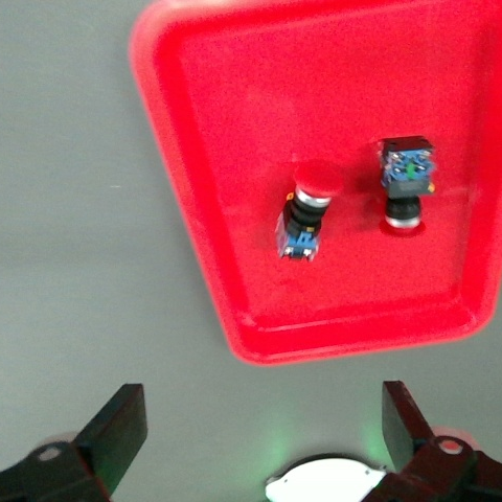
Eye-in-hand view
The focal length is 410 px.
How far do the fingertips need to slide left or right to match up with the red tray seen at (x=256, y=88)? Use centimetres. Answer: left 1.4
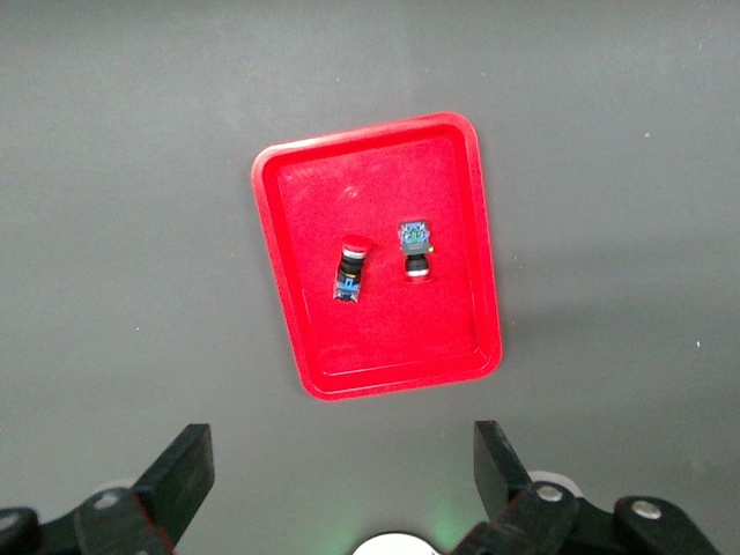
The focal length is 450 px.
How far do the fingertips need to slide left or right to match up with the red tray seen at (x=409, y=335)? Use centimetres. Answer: right 5.8
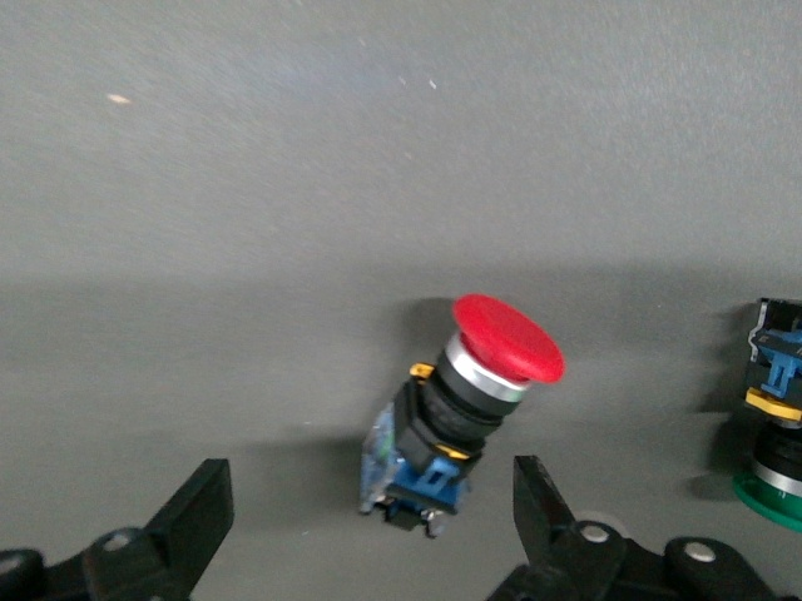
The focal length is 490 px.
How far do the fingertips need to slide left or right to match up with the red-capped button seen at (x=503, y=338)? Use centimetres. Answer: right 3.7
